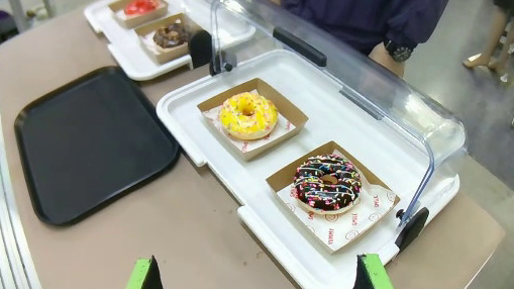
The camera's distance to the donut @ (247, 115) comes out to 60 cm.
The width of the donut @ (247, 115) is 9 cm.
